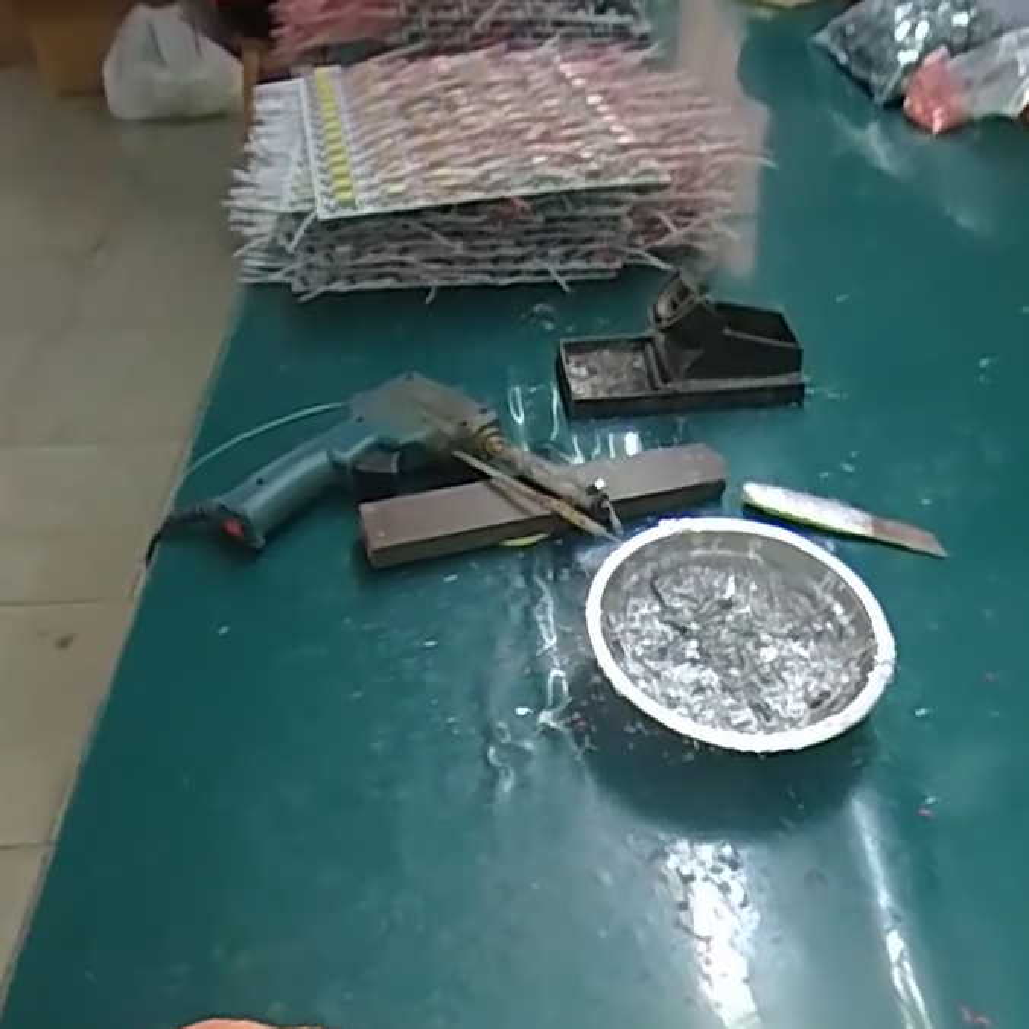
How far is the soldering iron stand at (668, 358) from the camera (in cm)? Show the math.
Edge pixels: (556, 364), (801, 347)
Physical size ~ 15.3 cm
Size in pixels = sqrt((801 - 556)**2 + (364 - 347)**2) = 246 px
Focal length ~ 950 px
Depth = focal length * physical size / size in pixels = 950 * 15.3 / 246 = 59.1 cm
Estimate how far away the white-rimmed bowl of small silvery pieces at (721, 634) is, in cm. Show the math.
Edge pixels: (588, 634), (894, 636)
Physical size ~ 13.7 cm
Size in pixels = sqrt((894 - 588)**2 + (636 - 634)**2) = 306 px
Depth = focal length * physical size / size in pixels = 950 * 13.7 / 306 = 42.5 cm
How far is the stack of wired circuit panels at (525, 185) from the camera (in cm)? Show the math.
Edge pixels: (233, 185), (760, 154)
Physical size ~ 39.1 cm
Size in pixels = sqrt((760 - 233)**2 + (185 - 154)**2) = 528 px
Depth = focal length * physical size / size in pixels = 950 * 39.1 / 528 = 70.4 cm
